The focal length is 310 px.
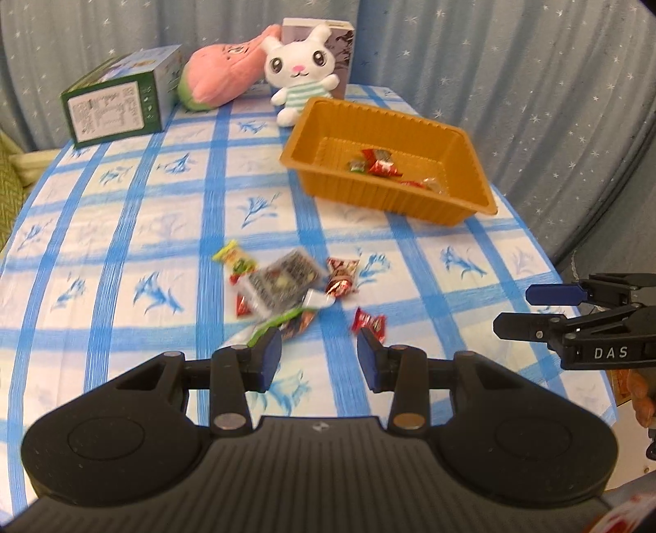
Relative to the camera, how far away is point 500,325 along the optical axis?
0.613 feet

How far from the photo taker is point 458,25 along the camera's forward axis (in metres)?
0.56

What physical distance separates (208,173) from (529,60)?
0.93 metres

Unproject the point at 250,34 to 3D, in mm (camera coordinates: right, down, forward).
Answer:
(-187, -603, 644)

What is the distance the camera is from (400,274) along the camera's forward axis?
33.5 cm

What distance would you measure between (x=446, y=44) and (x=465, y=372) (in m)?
0.85

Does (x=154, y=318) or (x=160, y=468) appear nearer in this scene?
(x=160, y=468)

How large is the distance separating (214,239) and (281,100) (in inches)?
11.84

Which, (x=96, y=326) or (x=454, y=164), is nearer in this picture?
(x=96, y=326)

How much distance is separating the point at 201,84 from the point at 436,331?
53.7cm

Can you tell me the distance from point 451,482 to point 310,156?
425mm

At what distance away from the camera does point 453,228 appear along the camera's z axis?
1.291ft

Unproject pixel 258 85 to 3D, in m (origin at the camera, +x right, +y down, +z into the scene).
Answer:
(-0.152, -0.429, 0.658)

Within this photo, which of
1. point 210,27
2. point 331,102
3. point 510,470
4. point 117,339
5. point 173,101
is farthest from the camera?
point 210,27

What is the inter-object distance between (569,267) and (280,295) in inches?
52.11

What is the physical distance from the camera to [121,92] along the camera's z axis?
0.39 metres

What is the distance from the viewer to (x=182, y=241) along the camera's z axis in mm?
330

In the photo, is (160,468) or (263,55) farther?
(263,55)

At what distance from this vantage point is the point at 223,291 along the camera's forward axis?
29.7 centimetres

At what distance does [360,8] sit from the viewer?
0.59 metres

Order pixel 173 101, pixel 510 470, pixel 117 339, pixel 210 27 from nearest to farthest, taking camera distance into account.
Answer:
pixel 510 470
pixel 117 339
pixel 173 101
pixel 210 27

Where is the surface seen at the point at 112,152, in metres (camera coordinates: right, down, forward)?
(-0.372, -0.191, 0.430)

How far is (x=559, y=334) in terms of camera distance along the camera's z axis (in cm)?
14.1
